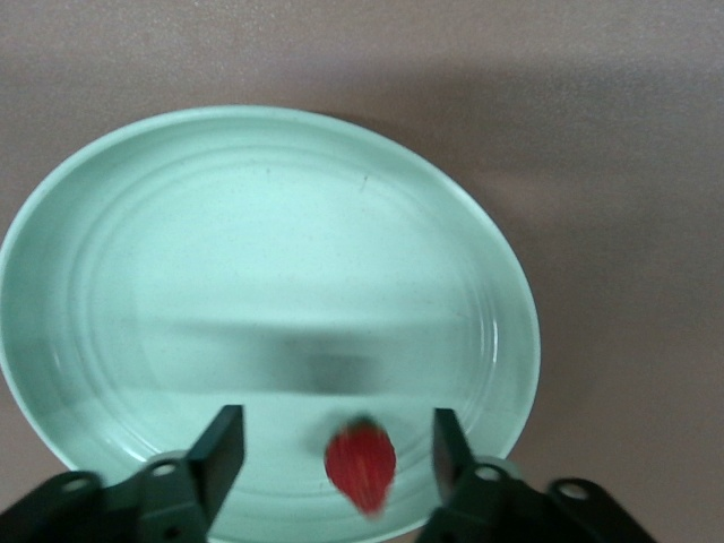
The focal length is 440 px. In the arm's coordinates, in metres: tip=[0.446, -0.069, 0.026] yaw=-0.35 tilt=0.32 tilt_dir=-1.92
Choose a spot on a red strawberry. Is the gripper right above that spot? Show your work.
Red strawberry: pixel (360, 460)
Going straight down, the gripper lands at: (341, 391)
Gap right in the picture ≈ 0.008 m
Gap up in the picture ≈ -0.027 m
Picture right, in the arm's axes = (cos(yaw), sin(yaw)) = (cos(-0.35), sin(-0.35)) = (0.939, -0.343)
Picture up, in the arm's axes = (-sin(yaw), cos(yaw)) = (0.343, 0.939)
Move = gap right · picture right + gap up · picture up = 0.008 · (0.939, -0.343) + (-0.027) · (0.343, 0.939) = (-0.002, -0.028) m
New position = tip + move = (0.446, -0.069) + (-0.002, -0.028) = (0.444, -0.097) m
Distance to move = √((-0.002)² + (-0.028)²) = 0.028 m
Lined up (within 0.02 m)? 0.028 ≥ 0.02, so no
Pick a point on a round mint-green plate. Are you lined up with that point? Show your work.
Round mint-green plate: pixel (275, 260)
Going straight down, the gripper lands at: (341, 391)
Gap right in the picture ≈ -0.023 m
Gap up in the picture ≈ 0.062 m
Picture right, in the arm's axes = (cos(yaw), sin(yaw)) = (cos(-0.35), sin(-0.35)) = (0.939, -0.343)
Picture up, in the arm's axes = (-sin(yaw), cos(yaw)) = (0.343, 0.939)
Move = gap right · picture right + gap up · picture up = -0.023 · (0.939, -0.343) + 0.062 · (0.343, 0.939) = (0.000, 0.066) m
New position = tip + move = (0.446, -0.069) + (0.000, 0.066) = (0.446, -0.003) m
Distance to move = √(0.000² + 0.066²) = 0.066 m
Lined up (within 0.02 m)? 0.066 ≥ 0.02, so no
